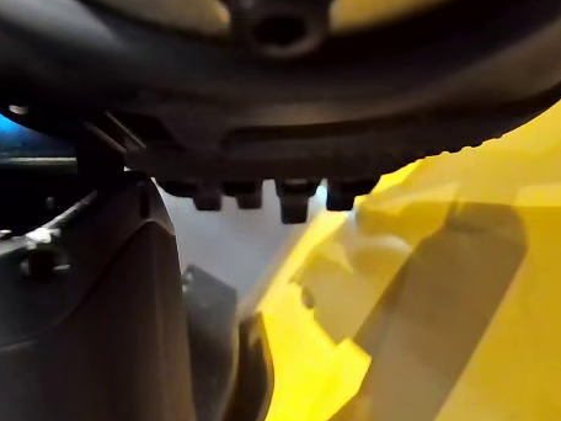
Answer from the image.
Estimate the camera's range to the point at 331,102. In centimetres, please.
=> 6 centimetres
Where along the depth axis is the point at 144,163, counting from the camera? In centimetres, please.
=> 7 centimetres
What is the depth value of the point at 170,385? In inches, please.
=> 3 inches
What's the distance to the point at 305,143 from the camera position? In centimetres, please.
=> 7 centimetres
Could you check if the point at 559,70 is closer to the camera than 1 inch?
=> No
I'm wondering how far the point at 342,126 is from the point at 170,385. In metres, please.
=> 0.06 metres
